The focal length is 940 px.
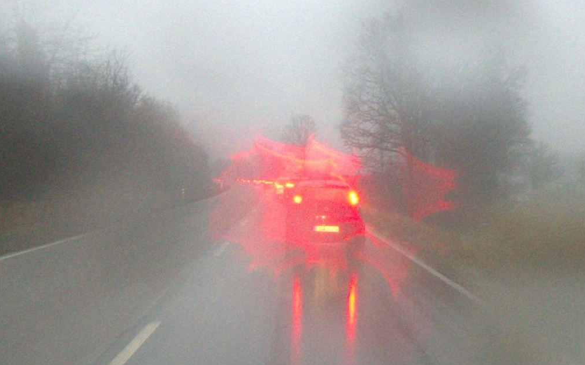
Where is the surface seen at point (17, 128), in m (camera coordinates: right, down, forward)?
(-10.29, -1.93, 35.57)

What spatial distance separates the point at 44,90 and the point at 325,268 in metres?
25.3

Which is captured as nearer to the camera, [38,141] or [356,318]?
[356,318]

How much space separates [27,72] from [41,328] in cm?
3337

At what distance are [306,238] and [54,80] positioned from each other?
2595 cm

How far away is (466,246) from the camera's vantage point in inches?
755

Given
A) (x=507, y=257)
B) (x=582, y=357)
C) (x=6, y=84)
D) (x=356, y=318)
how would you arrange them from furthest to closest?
(x=6, y=84) > (x=356, y=318) > (x=507, y=257) > (x=582, y=357)

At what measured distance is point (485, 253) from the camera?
1670cm

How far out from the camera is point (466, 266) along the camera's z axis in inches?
646

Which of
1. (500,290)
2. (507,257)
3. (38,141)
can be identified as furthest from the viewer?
(38,141)

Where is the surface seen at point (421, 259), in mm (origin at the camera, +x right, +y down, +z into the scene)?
(2529, 1440, 18303)

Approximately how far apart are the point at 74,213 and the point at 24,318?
26634 mm

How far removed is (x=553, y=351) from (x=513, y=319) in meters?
1.85

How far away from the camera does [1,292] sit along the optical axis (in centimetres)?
1236

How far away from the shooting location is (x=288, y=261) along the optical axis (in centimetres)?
1845

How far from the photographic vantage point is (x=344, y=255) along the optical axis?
1845 cm

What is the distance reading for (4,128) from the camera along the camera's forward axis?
117 feet

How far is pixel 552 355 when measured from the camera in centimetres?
840

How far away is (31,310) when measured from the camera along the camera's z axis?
35.1 ft

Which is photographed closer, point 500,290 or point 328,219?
point 500,290

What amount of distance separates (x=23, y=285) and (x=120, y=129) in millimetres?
42329

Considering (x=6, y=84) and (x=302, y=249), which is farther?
(x=6, y=84)

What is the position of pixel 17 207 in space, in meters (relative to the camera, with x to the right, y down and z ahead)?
(-8.81, 0.78, 30.43)
